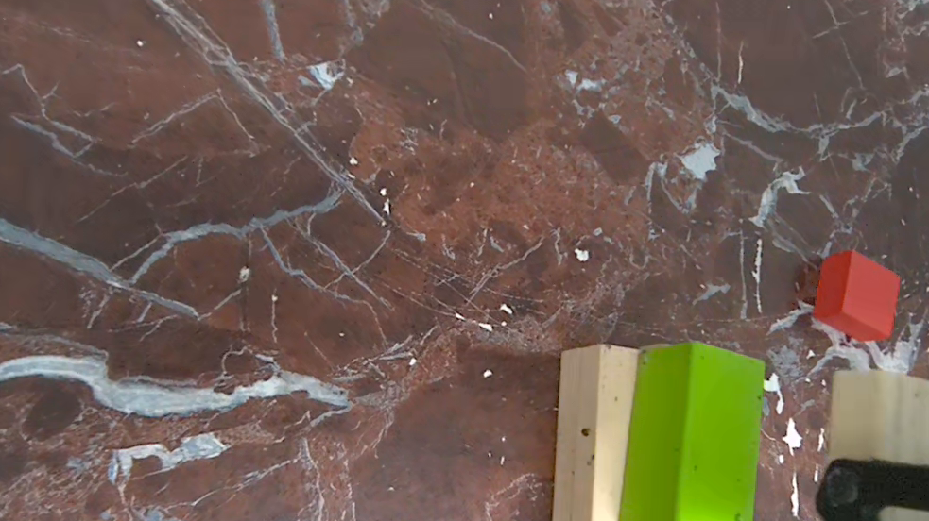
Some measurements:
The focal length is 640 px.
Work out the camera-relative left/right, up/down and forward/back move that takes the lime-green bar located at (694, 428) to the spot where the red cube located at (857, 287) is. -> 4.5 inches to the right / 1.9 inches up / 3.4 inches forward
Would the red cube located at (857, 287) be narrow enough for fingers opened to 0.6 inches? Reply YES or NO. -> NO
